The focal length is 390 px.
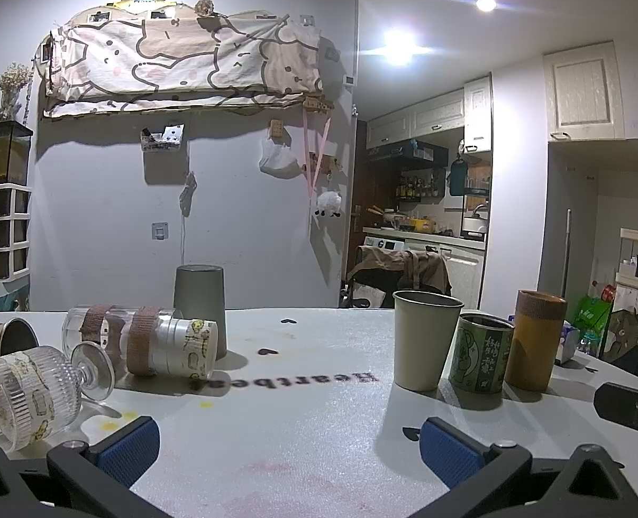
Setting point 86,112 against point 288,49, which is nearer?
point 86,112

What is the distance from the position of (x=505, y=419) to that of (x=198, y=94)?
1244 millimetres

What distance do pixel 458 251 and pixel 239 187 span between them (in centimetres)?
158.6

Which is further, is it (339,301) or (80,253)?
(339,301)

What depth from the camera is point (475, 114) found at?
7.306 feet

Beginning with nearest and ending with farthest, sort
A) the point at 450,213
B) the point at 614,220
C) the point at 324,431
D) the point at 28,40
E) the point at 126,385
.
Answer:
the point at 324,431, the point at 126,385, the point at 28,40, the point at 614,220, the point at 450,213

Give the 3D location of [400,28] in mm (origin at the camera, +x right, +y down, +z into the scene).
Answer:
(430, -1203, 1750)

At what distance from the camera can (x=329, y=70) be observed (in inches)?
53.62

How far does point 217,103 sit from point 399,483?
1.25 m

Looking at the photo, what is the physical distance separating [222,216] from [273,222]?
0.17 meters

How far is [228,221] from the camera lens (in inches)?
51.65

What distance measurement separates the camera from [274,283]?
1388 mm

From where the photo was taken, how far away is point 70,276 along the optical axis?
3.721 ft

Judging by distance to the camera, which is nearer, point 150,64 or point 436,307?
point 436,307

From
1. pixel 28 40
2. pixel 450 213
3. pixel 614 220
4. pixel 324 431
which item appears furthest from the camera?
pixel 450 213

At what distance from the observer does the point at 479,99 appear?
219.1 centimetres

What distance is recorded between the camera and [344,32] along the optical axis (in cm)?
136.9

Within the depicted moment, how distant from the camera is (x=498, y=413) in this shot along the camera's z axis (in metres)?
0.37

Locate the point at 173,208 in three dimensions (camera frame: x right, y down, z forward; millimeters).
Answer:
(-474, -179, 1244)

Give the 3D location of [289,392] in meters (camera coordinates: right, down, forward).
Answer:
(-0.030, 0.139, 0.394)

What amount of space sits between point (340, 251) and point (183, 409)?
116.0cm

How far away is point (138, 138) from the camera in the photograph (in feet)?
3.84

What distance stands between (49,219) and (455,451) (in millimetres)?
1370
